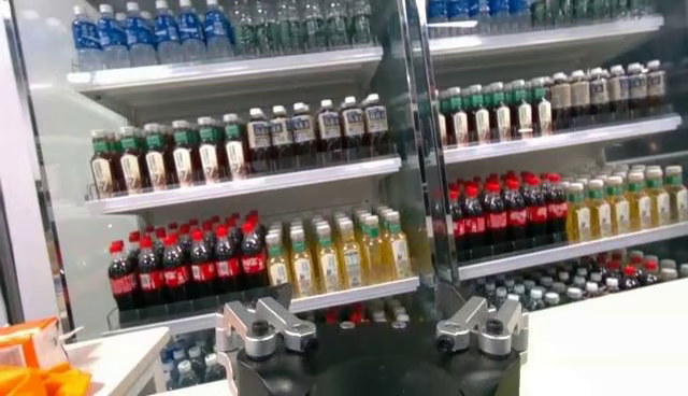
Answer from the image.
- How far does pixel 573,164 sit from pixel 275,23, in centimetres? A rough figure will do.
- It's about 130 cm.
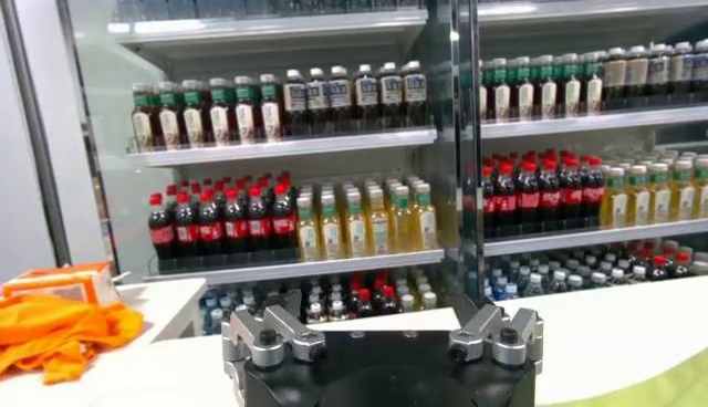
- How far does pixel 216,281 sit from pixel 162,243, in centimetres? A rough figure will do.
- It's about 19 cm.
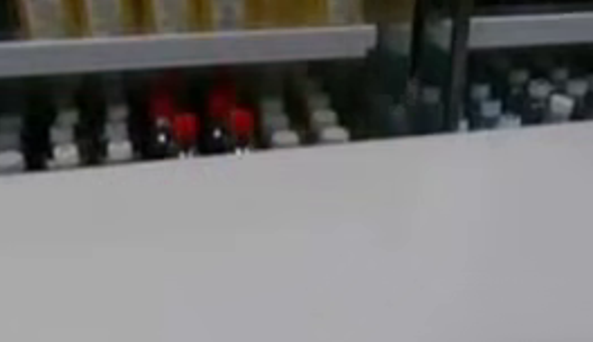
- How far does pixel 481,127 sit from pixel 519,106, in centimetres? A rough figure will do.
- It's about 7 cm.
